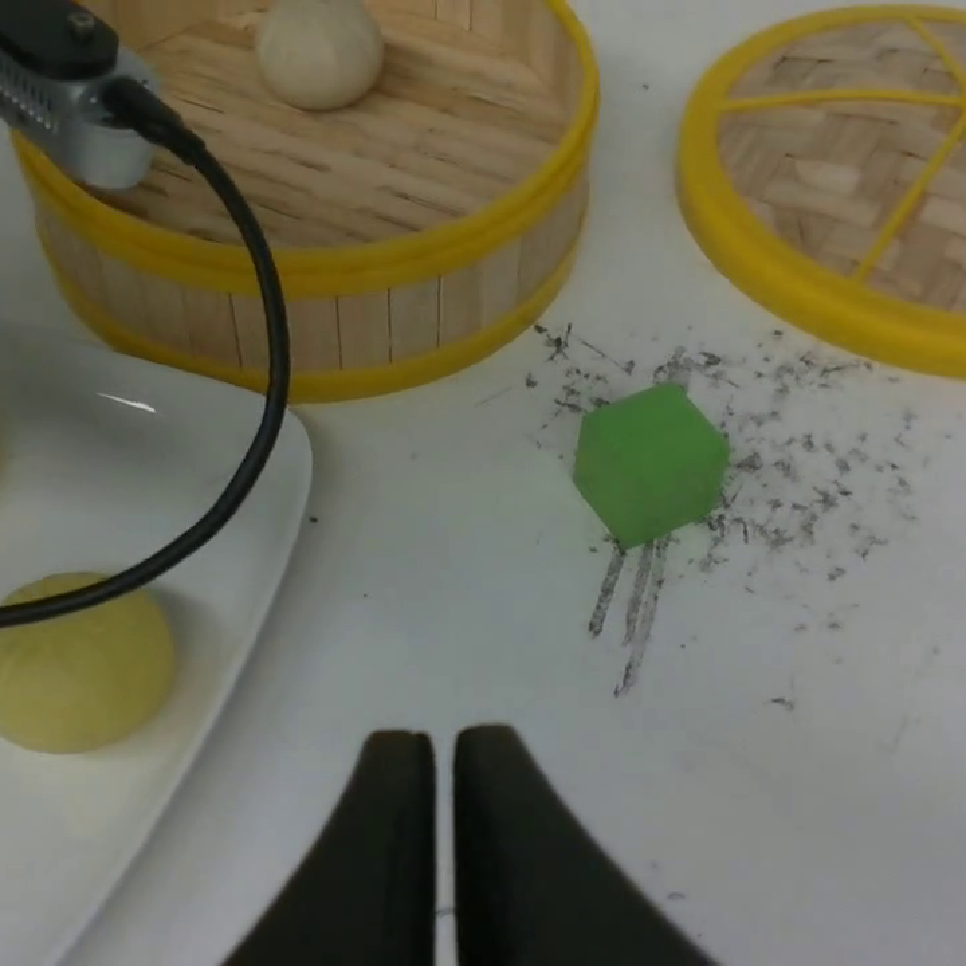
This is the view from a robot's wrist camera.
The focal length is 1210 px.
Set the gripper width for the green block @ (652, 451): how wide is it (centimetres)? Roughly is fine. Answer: 5
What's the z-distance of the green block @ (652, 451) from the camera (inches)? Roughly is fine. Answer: 15
